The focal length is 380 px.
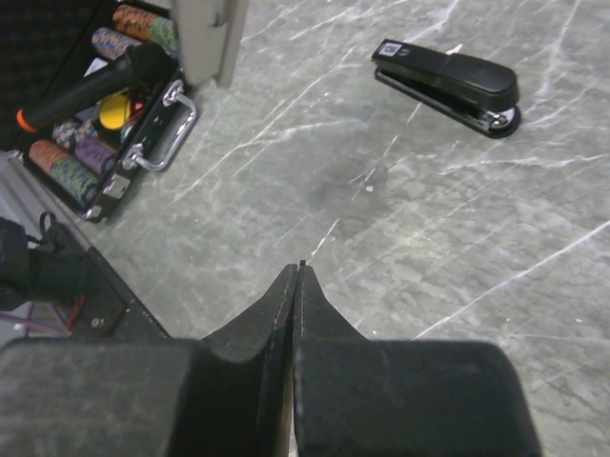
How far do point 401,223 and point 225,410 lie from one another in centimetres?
32.0

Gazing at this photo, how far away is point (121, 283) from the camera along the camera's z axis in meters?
0.463

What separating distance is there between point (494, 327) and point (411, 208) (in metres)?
0.124

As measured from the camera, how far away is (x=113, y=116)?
20.11 inches

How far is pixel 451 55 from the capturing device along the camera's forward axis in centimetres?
31.9

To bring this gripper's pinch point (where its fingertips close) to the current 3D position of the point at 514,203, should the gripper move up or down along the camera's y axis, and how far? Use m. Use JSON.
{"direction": "up", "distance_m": 0.038}

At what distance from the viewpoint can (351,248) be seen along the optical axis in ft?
1.189

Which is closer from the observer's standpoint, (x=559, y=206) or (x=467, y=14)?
(x=559, y=206)

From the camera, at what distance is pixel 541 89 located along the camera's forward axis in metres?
0.333

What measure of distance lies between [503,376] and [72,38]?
0.712 m

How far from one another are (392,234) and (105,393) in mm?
333

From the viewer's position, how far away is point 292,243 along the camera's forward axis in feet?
1.272

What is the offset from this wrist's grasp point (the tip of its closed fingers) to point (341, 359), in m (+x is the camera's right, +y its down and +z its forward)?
(0.008, -0.007, -0.117)

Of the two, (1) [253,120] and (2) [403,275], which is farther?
(1) [253,120]

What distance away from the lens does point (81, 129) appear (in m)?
0.510

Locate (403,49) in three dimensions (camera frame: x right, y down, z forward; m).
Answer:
(0.086, -0.166, 0.350)

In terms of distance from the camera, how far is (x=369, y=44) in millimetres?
415

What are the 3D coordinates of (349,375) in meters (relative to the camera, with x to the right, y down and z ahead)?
(0.003, 0.013, 0.032)

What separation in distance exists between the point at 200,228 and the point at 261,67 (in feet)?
0.707

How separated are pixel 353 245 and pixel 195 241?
189 millimetres

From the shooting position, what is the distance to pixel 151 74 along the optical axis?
46.2 cm

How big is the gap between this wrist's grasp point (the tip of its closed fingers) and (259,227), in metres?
0.264

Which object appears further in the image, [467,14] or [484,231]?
[467,14]

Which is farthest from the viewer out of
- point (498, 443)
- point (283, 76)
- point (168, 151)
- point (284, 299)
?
point (168, 151)

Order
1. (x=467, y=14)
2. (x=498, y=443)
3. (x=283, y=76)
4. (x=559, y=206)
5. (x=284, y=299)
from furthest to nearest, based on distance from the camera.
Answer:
(x=283, y=76) > (x=467, y=14) > (x=559, y=206) > (x=284, y=299) > (x=498, y=443)

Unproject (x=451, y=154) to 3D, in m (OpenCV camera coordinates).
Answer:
(0.130, -0.067, 0.349)

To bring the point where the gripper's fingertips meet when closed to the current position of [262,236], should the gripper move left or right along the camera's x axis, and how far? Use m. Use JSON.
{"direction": "left", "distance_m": 0.048}
